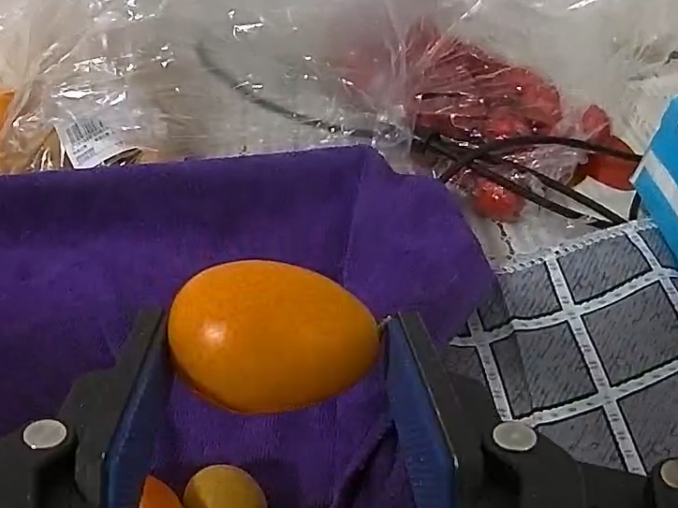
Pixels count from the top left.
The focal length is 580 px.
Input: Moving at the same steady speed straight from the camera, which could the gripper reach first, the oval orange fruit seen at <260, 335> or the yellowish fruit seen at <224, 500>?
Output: the oval orange fruit
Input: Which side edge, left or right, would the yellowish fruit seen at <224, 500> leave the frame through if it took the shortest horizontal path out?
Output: left
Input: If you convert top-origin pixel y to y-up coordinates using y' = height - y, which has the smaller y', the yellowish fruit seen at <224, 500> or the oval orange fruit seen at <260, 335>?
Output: the yellowish fruit
